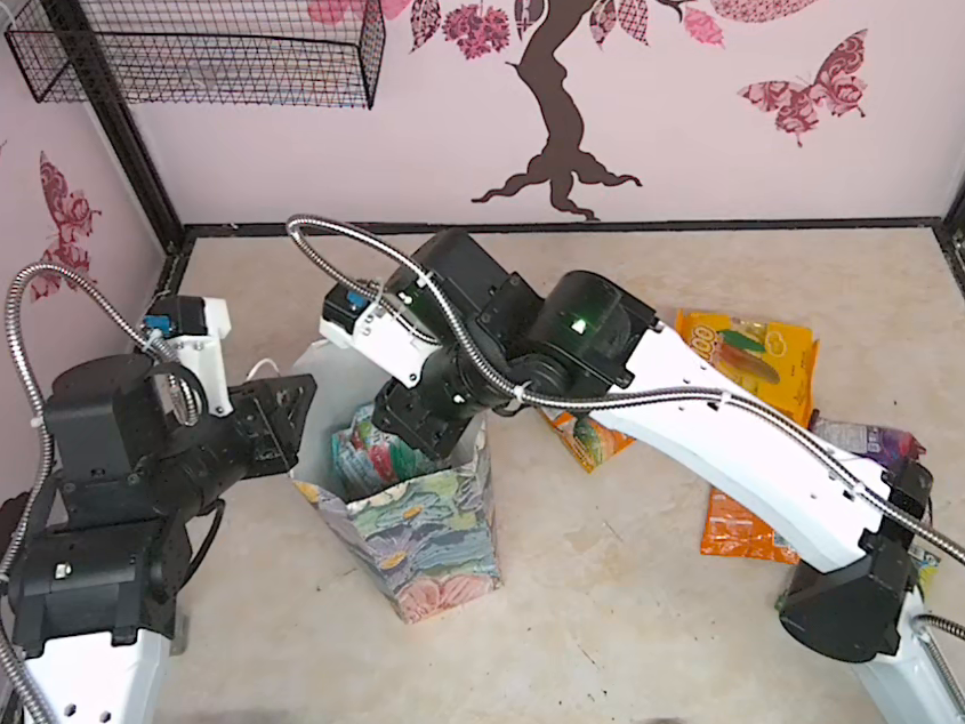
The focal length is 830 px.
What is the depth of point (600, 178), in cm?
121.8
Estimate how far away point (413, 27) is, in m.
1.035
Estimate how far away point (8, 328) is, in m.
0.473
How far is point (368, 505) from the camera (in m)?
0.677
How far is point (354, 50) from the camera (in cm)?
83.4
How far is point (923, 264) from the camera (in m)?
1.211
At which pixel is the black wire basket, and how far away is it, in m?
(144, 10), 0.956 m
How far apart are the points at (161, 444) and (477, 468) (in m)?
0.271
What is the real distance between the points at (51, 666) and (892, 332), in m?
1.011
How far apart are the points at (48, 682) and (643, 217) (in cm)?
99.5
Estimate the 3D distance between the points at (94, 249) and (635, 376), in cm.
84.2
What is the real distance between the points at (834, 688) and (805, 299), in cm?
51.7
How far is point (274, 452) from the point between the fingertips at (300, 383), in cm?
11.0
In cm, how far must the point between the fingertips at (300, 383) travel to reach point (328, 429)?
13.9
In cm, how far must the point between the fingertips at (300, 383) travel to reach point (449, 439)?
15.7
